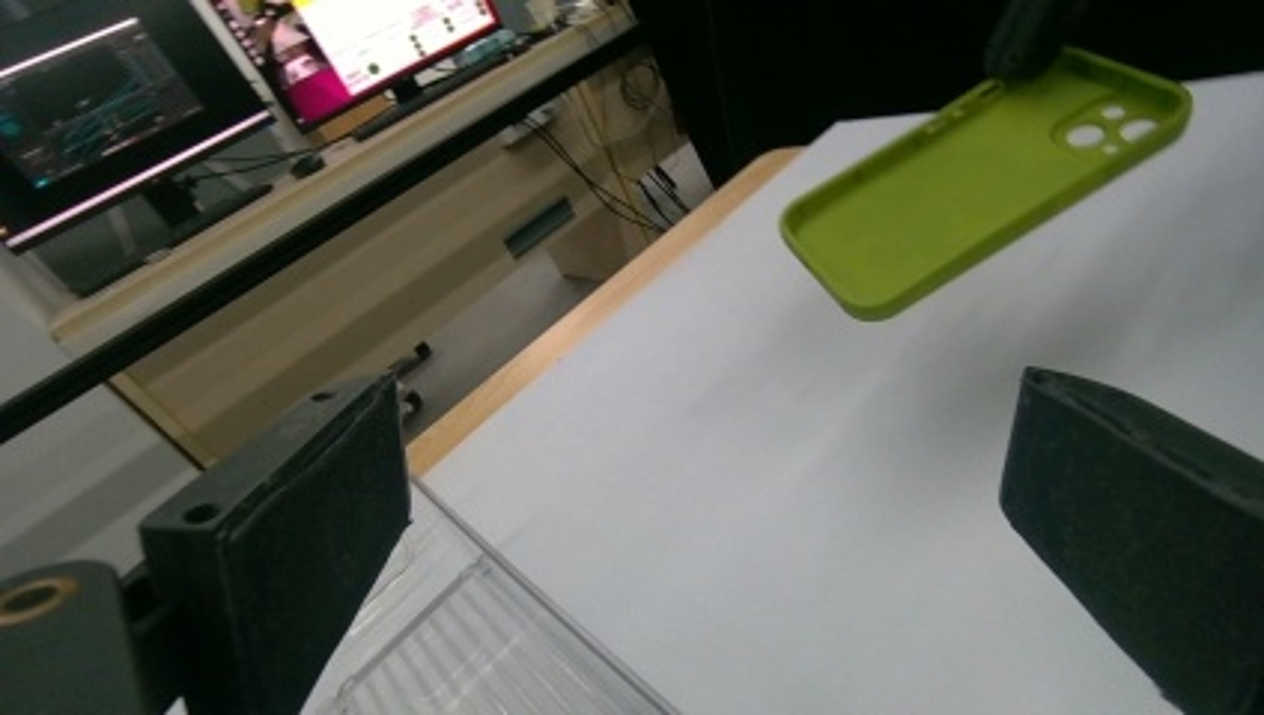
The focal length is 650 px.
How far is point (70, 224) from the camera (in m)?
1.406
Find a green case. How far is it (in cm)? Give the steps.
Position in the image: (1032, 141)
Edges: (814, 276), (1143, 71)
Size in pixels = sqrt((1143 - 814)^2 + (276 - 71)^2) = 388 px
True size ≈ 15.5 cm
Depth = focal length * true size / size in pixels = 650 * 15.5 / 388 = 26.0 cm
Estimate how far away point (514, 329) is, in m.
2.162
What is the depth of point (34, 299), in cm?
120.4
